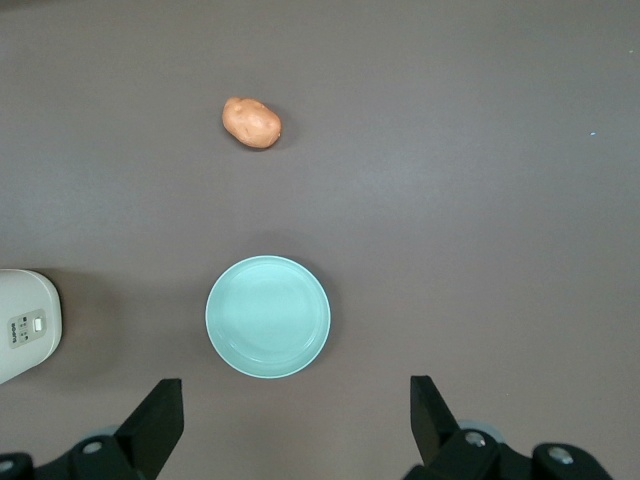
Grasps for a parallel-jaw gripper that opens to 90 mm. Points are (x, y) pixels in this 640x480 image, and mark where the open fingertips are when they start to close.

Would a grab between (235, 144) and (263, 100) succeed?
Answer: Yes

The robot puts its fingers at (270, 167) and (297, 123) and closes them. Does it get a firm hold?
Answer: No

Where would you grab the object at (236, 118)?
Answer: [[237, 147], [267, 101]]

